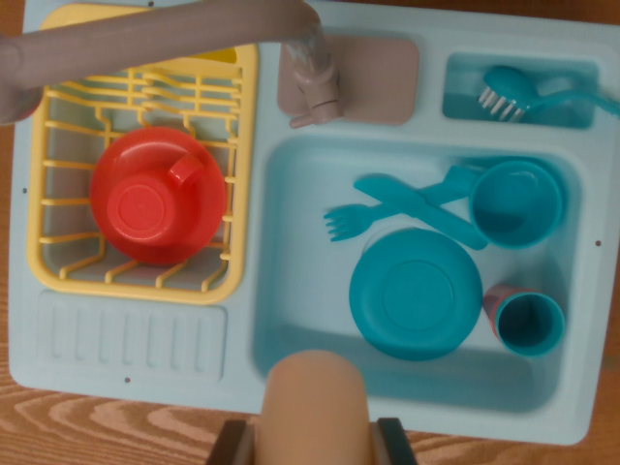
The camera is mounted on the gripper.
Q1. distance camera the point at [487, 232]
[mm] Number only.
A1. 421

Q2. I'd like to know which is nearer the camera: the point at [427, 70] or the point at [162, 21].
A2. point at [162, 21]

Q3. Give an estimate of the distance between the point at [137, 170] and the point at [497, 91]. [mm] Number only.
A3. 250

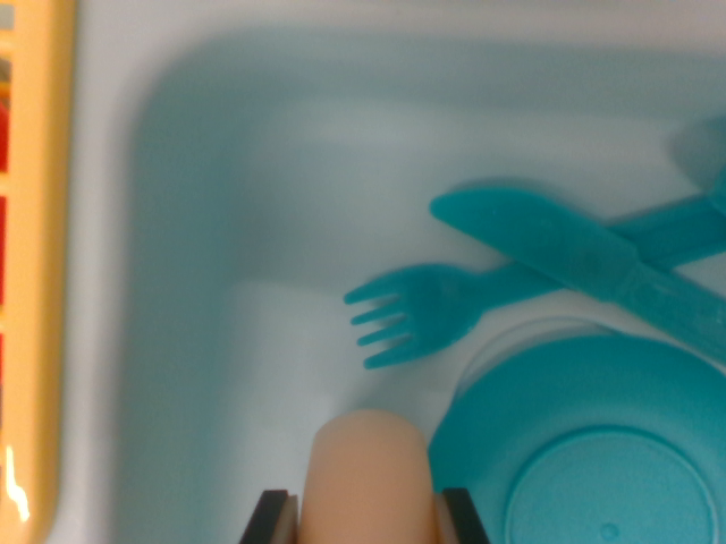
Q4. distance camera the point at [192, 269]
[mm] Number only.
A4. 163

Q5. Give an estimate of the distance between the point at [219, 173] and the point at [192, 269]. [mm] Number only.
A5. 24

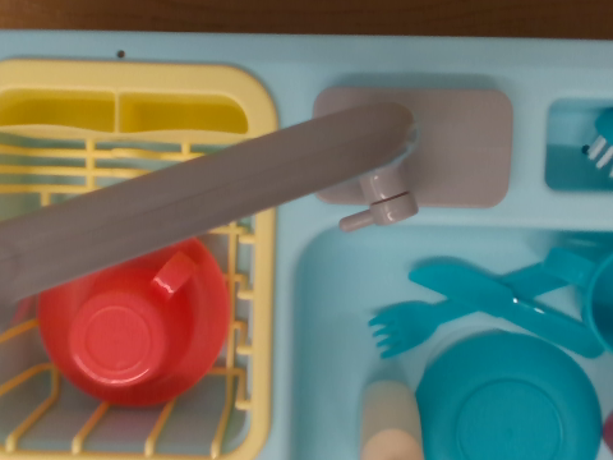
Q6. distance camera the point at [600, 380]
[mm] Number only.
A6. 415

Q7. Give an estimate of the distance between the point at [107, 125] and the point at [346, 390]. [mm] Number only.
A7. 184

